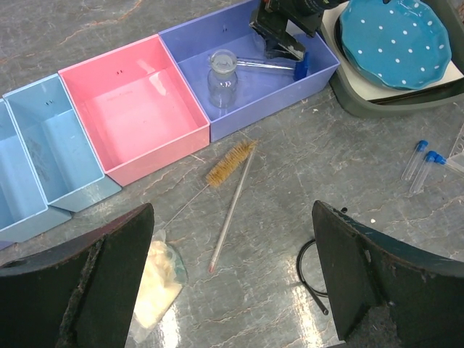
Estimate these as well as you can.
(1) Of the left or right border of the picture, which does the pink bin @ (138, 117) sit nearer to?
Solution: Left
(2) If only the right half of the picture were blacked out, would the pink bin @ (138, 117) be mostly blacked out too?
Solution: No
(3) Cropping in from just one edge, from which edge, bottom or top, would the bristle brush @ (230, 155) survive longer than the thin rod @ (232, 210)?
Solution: Bottom
